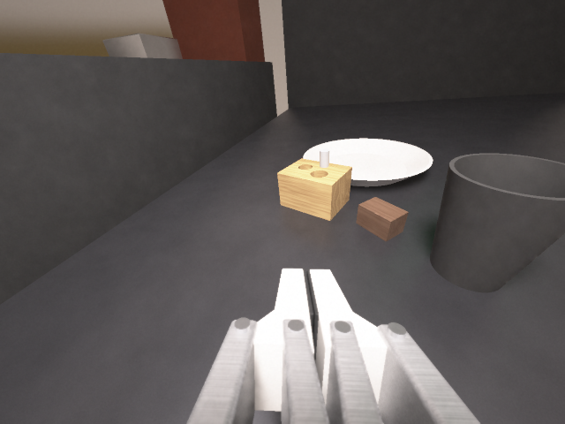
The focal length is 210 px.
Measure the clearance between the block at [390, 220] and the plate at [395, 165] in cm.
~5 cm

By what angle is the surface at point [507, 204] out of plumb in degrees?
~7 degrees

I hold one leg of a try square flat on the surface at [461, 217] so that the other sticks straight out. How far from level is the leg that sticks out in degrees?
~7 degrees

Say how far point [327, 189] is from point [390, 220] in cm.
~7 cm

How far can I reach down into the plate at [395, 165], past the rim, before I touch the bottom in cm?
~2 cm

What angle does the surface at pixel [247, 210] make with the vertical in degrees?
~90 degrees

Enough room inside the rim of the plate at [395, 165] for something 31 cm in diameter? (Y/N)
N

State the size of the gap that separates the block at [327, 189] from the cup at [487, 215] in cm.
~10 cm

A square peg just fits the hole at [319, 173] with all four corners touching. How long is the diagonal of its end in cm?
~2 cm

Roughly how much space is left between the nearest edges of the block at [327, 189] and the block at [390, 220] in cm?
~3 cm

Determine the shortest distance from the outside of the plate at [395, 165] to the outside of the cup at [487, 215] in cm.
~11 cm

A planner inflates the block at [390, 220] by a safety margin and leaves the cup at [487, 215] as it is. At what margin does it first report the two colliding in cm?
~3 cm

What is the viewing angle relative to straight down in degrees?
~57 degrees

